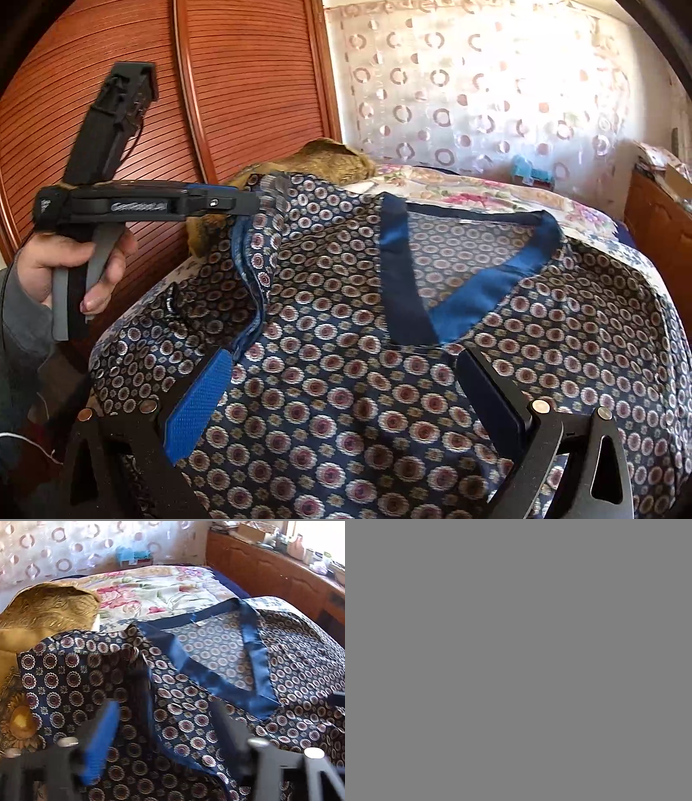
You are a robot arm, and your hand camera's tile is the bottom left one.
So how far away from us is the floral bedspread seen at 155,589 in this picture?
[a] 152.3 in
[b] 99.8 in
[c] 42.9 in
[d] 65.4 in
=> c
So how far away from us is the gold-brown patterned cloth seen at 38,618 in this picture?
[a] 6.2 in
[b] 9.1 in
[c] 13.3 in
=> b
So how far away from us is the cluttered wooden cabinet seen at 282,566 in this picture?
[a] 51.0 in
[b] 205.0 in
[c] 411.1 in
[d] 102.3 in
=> a
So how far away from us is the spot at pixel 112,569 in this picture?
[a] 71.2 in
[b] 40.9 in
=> a
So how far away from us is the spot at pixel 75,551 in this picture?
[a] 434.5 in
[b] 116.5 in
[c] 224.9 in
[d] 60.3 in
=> d
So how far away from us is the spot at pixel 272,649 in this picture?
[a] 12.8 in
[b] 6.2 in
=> a
